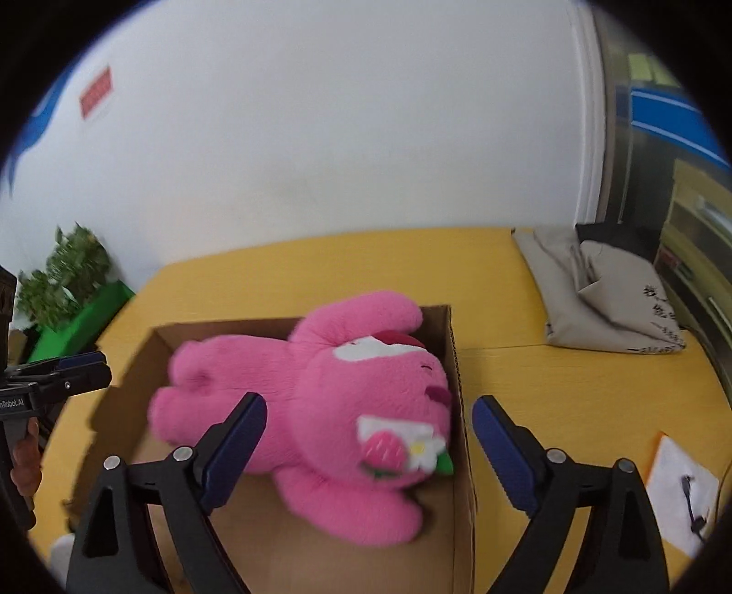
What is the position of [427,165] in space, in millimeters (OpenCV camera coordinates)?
(147, -373, 619)

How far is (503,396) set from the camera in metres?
0.327

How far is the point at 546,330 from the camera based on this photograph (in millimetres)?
388

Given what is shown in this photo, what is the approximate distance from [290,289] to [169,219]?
0.606 m

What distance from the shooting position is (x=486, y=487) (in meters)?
0.244

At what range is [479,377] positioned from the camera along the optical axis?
358 millimetres

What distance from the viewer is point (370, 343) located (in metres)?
0.252

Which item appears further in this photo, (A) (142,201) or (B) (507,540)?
(A) (142,201)

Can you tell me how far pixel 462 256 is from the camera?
0.593 m

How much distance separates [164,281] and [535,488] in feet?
3.347

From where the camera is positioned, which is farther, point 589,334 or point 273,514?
point 589,334

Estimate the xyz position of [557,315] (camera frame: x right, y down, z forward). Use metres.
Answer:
(0.295, 0.000, 0.371)

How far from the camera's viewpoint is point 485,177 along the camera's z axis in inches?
24.39

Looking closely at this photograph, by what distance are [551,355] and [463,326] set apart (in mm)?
151

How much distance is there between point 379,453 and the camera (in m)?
0.165

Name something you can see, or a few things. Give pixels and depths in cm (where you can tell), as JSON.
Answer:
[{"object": "open cardboard box", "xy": [228, 327], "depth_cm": 36.7}, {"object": "pink plush rabbit", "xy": [320, 402], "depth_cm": 20.8}, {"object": "yellow table", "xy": [571, 392], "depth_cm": 30.5}, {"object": "cable", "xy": [690, 502]}, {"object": "beige cloth bag", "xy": [603, 297], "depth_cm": 33.9}, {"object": "green plant", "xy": [68, 278]}]

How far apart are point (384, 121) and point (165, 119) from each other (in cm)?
66.2

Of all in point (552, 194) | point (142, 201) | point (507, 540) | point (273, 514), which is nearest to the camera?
point (507, 540)
